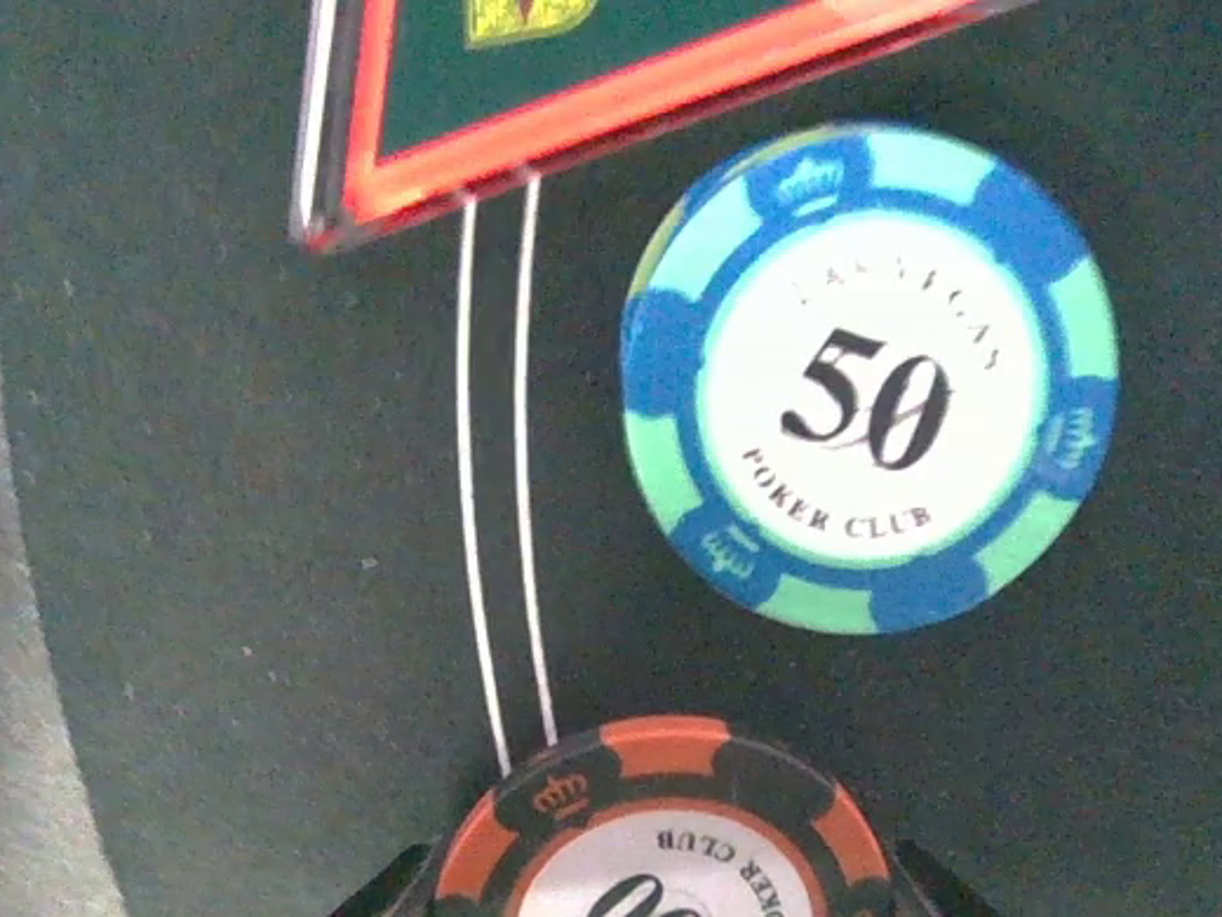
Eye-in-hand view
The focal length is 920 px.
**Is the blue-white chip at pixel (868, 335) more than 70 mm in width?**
nope

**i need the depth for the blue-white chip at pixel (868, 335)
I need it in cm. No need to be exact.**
7 cm

